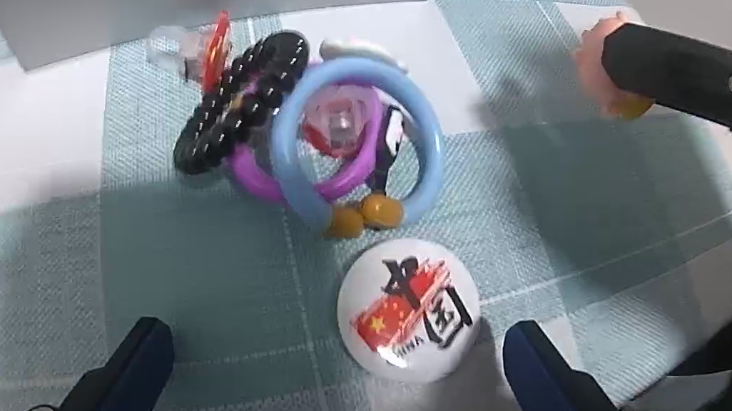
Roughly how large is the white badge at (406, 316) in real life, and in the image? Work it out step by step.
Actual size ≈ 4.1 cm
Opposite edges: (391, 379), (425, 241)
Apparent size = √((425 − 391)² + (379 − 241)²) = 142 px
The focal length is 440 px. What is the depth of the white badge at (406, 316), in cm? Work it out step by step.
Distance from the camera = focal length × actual size ÷ apparent size = 440 × 4.1 ÷ 142 = 12.7 cm
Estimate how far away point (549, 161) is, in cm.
15.3
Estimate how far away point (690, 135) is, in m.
0.17
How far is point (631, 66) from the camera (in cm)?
9.0
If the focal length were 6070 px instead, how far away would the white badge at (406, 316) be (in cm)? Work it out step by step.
Distance from the camera = focal length × actual size ÷ apparent size = 6070 × 4.1 ÷ 142 = 175.3 cm
